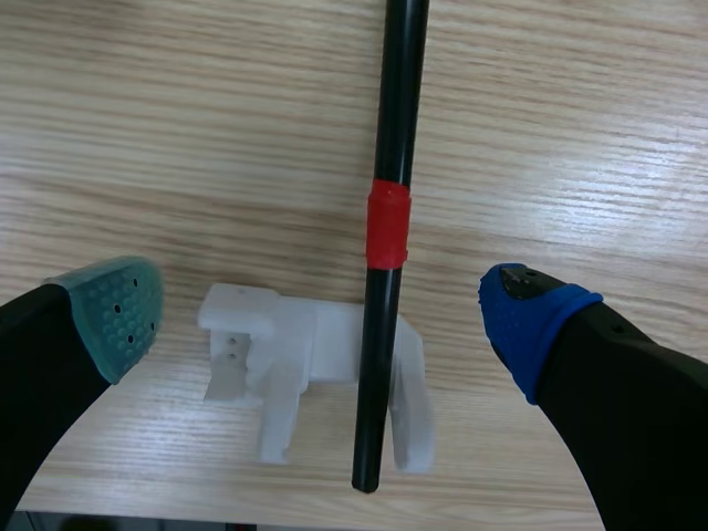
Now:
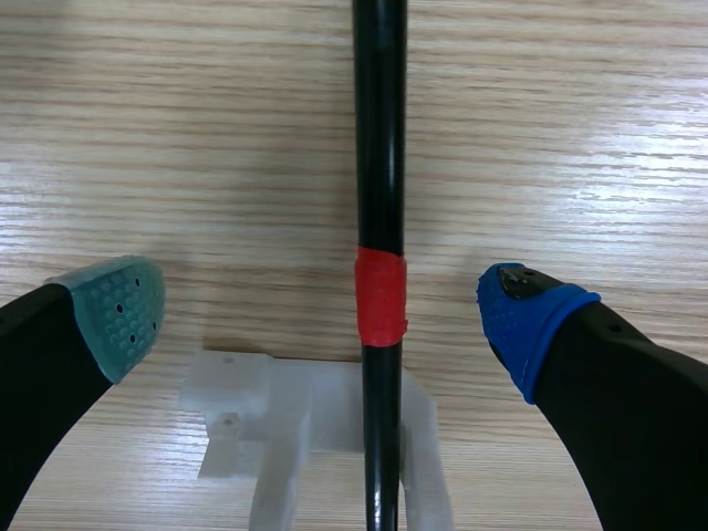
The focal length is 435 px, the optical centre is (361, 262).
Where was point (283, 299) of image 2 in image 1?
[295, 239]
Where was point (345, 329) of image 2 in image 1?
[348, 271]
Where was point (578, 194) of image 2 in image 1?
[550, 161]
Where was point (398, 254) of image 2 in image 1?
[406, 187]
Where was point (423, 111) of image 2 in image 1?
[431, 78]
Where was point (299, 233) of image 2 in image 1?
[316, 178]
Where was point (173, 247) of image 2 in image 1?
[203, 183]
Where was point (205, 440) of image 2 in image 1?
[204, 378]
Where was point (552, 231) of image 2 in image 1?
[528, 193]
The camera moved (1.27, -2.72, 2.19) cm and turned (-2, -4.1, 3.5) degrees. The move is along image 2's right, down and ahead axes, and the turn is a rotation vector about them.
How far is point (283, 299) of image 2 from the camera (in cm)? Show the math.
In image 1: (295, 239)
Lens distortion: small
Without the rotation = (295, 239) rotated by (2, 4.1, -3.5) degrees = (325, 227)
Disparity in y = 227 - 299 = -72 px
Pixels from centre = 227 - 262 = -35 px
Depth = (focal length * move down - pixels from centre * move ahead) / disparity = (435 * (-2.72) - (-35) * 2.19) / (-72) = (-1183.2 - (-76.65)) / (-72) = -1106.55 / (-72) = 15.4 cm
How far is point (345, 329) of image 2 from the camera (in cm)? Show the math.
In image 1: (348, 271)
Lens distortion: small
Without the rotation = (348, 271) rotated by (2, 4.1, -3.5) degrees = (379, 256)
Disparity in y = 256 - 329 = -73 px
Pixels from centre = 256 - 262 = -6 px
Depth = (focal length * move down - pixels from centre * move ahead) / disparity = (435 * (-2.72) - (-6) * 2.19) / (-73) = (-1183.2 - (-13.14)) / (-73) = -1170.06 / (-73) = 16.0 cm
